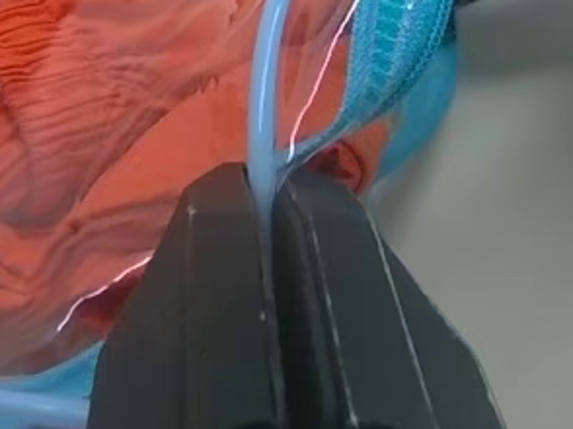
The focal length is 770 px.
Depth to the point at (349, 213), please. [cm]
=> 8 centimeters, roughly.
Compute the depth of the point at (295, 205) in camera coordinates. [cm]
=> Roughly 8 centimeters from the viewpoint.
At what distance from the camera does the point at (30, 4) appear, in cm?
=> Around 17 centimeters.
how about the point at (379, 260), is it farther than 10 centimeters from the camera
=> No
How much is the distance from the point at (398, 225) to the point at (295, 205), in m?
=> ~0.14 meters
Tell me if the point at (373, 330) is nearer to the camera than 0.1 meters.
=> Yes
